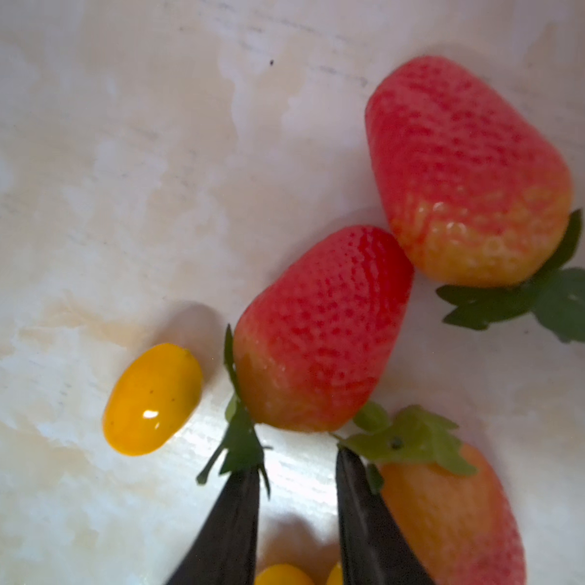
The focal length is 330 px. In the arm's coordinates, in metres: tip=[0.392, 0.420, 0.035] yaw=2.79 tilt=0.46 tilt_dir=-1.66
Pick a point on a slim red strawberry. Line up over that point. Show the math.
Slim red strawberry: pixel (317, 330)
Going straight down, the gripper lands at: (307, 438)
Error right in the picture ≈ 0.005 m
Error up in the picture ≈ 0.040 m
Picture right, in the arm's axes = (cos(yaw), sin(yaw)) = (cos(2.79), sin(2.79)) = (-0.939, 0.344)
Picture up, in the arm's axes = (-sin(yaw), cos(yaw)) = (-0.344, -0.939)
Move = error right × picture right + error up × picture up = 0.005 × (-0.939, 0.344) + 0.040 × (-0.344, -0.939) = (-0.018, -0.036) m
New position = tip + move = (0.392, 0.420) + (-0.018, -0.036) = (0.374, 0.384) m
Length of the move = √((-0.018)² + (-0.036)²) = 0.040 m
Lined up before the move (within 0.02 m)? 0.040 ≥ 0.02, so no
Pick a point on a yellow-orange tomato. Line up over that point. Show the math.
Yellow-orange tomato: pixel (158, 388)
Going straight down, the gripper lands at: (307, 438)
Error right in the picture ≈ -0.043 m
Error up in the picture ≈ 0.021 m
Picture right, in the arm's axes = (cos(yaw), sin(yaw)) = (cos(2.79), sin(2.79)) = (-0.939, 0.344)
Picture up, in the arm's axes = (-sin(yaw), cos(yaw)) = (-0.344, -0.939)
Move = error right × picture right + error up × picture up = -0.043 × (-0.939, 0.344) + 0.021 × (-0.344, -0.939) = (0.033, -0.035) m
New position = tip + move = (0.392, 0.420) + (0.033, -0.035) = (0.425, 0.385) m
Length of the move = √(0.033² + (-0.035)²) = 0.048 m
Lined up before the move (within 0.02 m)? 0.048 ≥ 0.02, so no
